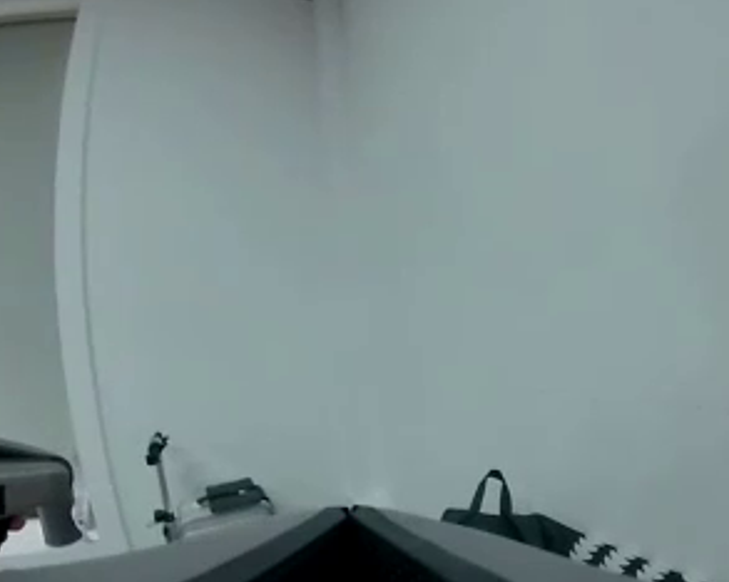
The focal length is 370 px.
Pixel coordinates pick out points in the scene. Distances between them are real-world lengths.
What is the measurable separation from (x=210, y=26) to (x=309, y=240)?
1.059 metres

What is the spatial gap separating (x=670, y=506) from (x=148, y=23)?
2239 millimetres

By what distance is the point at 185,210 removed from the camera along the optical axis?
1324 millimetres

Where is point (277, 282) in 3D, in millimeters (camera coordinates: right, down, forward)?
(-340, -37, 1451)

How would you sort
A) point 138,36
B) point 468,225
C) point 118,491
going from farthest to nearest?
point 138,36, point 118,491, point 468,225

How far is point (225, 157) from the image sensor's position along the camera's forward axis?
1406mm

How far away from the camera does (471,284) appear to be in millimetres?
944

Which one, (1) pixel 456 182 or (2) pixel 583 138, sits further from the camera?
(1) pixel 456 182

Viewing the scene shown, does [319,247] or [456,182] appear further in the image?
[319,247]

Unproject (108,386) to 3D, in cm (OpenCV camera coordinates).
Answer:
(-90.7, 32.0, 114.0)

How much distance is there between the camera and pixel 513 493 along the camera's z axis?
798 millimetres

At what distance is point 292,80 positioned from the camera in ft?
5.126

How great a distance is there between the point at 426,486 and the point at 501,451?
1.222ft

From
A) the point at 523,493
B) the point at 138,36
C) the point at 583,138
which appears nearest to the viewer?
the point at 583,138

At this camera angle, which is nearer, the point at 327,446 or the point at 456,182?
the point at 456,182

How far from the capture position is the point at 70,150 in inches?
45.36

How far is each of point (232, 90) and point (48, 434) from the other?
1573mm

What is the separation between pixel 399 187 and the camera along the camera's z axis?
1.203 meters

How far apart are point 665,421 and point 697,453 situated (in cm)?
7.7

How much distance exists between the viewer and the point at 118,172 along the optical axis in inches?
48.31

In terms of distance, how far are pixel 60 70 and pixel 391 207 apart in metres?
1.546

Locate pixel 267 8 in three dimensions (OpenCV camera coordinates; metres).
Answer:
(-0.439, -1.329, 1.541)

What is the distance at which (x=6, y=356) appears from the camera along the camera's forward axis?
110.7 centimetres
